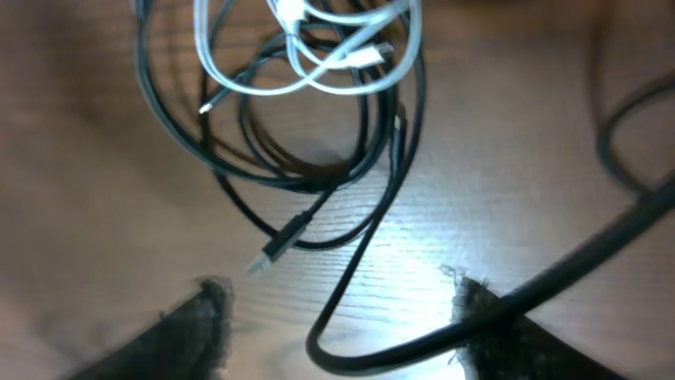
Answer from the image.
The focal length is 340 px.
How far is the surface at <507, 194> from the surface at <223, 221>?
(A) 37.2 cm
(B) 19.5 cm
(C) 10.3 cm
(B) 19.5 cm
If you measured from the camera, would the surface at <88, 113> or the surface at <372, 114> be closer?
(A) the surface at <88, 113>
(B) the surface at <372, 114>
(B) the surface at <372, 114>
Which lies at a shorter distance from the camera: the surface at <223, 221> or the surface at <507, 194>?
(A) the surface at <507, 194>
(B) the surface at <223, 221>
(A) the surface at <507, 194>
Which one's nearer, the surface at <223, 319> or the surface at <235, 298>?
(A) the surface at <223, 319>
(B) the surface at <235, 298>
(A) the surface at <223, 319>
